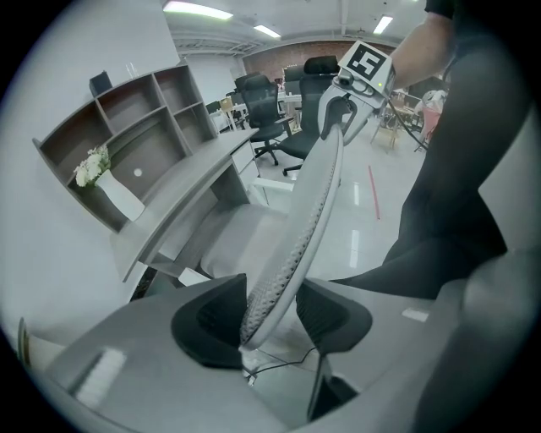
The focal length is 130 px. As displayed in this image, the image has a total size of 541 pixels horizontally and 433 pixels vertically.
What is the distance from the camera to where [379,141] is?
5.832 ft

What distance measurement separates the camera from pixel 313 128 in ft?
3.795

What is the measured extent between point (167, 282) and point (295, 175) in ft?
5.292

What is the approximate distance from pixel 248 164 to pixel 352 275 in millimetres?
1063

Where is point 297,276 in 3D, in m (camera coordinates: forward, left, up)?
(0.080, -0.018, -0.041)

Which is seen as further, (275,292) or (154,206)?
(154,206)

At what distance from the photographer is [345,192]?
1.213 m

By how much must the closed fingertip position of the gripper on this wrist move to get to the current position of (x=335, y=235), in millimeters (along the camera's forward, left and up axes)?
(862, -519, -111)

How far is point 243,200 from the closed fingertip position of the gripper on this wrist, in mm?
860

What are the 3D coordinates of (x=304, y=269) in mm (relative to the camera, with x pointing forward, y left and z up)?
(82, -23, -37)

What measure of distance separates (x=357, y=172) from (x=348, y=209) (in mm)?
663

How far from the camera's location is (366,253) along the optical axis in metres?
0.826

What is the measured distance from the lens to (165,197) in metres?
0.448

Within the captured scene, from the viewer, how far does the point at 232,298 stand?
0.234 feet

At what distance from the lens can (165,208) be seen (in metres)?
0.396

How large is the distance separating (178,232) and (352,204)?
1.503 metres

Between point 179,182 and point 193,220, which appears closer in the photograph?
point 179,182

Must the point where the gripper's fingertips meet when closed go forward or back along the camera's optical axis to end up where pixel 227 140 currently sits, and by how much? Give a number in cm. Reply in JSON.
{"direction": "forward", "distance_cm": 60.0}

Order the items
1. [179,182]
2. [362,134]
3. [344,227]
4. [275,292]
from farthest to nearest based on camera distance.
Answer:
1. [362,134]
2. [344,227]
3. [179,182]
4. [275,292]

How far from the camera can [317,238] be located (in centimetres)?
9.3

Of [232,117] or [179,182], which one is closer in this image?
[179,182]

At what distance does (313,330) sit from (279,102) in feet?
10.413

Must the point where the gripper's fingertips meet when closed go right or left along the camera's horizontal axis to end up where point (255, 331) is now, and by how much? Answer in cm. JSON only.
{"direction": "left", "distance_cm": 1.7}

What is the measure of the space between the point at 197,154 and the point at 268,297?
0.881 metres

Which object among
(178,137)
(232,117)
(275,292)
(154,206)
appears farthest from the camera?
(232,117)

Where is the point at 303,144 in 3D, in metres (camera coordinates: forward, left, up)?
(1.074, -0.300, 0.660)

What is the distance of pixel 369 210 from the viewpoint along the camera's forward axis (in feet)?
3.389
